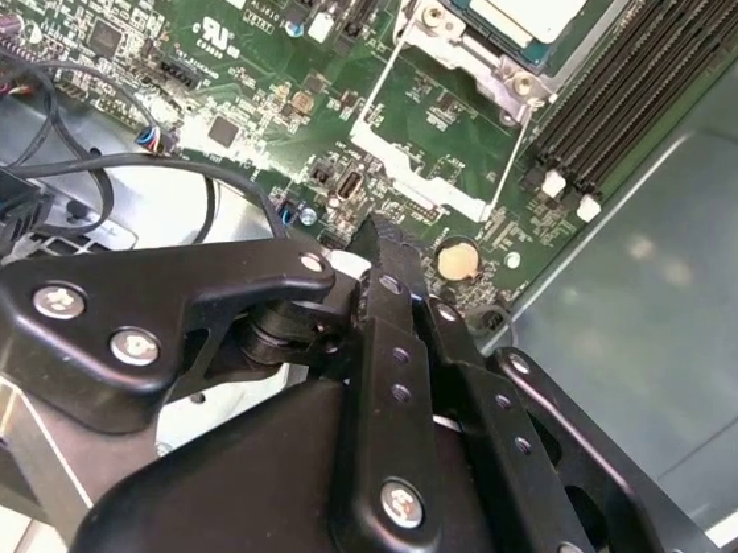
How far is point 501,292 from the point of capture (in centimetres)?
26.6

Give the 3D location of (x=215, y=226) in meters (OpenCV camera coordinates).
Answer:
(-0.078, -0.025, 0.263)

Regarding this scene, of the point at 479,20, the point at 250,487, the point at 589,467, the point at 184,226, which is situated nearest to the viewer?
the point at 250,487

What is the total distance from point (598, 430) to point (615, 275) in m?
0.125

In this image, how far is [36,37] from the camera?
8.21 inches

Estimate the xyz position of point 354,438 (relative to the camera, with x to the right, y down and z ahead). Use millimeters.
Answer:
(-2, 22, 71)

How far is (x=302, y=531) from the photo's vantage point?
0.060 meters

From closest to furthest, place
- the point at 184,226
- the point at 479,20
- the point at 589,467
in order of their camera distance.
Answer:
the point at 589,467, the point at 479,20, the point at 184,226

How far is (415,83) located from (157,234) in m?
0.147

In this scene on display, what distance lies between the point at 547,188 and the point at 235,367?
16.6 cm

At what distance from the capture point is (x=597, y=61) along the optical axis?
217mm

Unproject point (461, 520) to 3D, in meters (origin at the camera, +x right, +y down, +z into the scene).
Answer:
(0.013, 0.034, 0.073)

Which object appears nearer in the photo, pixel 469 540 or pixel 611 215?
pixel 469 540

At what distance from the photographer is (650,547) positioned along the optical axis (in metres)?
0.085

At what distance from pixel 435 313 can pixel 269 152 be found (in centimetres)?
13.6

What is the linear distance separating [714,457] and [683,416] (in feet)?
0.062

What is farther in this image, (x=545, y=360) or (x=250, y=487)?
(x=545, y=360)

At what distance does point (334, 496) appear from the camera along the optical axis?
0.065 metres

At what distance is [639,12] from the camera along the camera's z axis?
0.209 m

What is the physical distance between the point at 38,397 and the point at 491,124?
0.207 meters

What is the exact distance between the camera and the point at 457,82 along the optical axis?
0.221m

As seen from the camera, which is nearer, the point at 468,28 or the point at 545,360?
the point at 468,28

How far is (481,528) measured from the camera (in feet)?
0.241
